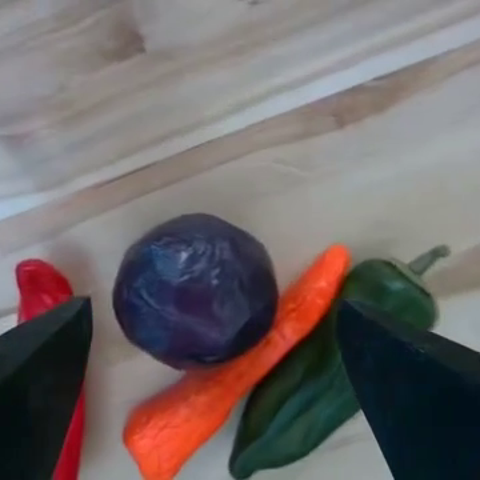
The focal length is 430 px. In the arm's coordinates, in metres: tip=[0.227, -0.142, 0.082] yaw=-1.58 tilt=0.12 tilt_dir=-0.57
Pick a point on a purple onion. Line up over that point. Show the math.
Purple onion: at (195, 290)
Spot straight below the gripper: (203, 263)
Error right in the image ~ -0.004 m
Error up in the image ~ -0.010 m
Image right, in the arm's axes = (cos(yaw), sin(yaw)) = (cos(-1.58), sin(-1.58)) = (-0.009, -1.000)
Image up, in the arm's axes = (-sin(yaw), cos(yaw)) = (1.000, -0.009)
Move = error right * image right + error up * image up = -0.004 * (-0.009, -1.000) + (-0.010) * (1.000, -0.009) = (-0.010, 0.004) m
Target = tip + move = (0.227, -0.142) + (-0.010, 0.004) = (0.217, -0.138) m
Length of the move = sqrt((-0.010)**2 + 0.004**2) = 0.011 m
Lined up to begin with (within 0.02 m)? 0.011 < 0.02, so yes
